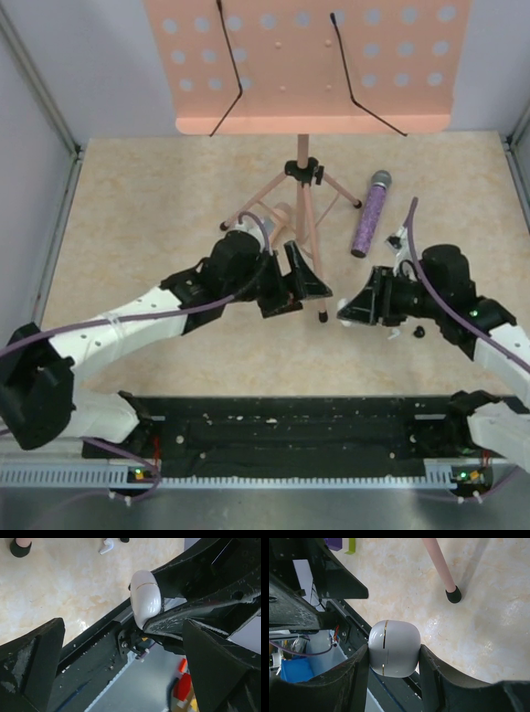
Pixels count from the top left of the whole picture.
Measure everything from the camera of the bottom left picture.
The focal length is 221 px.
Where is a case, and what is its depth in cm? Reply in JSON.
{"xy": [145, 599], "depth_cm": 18.1}
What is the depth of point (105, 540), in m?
0.350
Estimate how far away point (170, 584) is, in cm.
23.5
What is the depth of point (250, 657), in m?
0.087
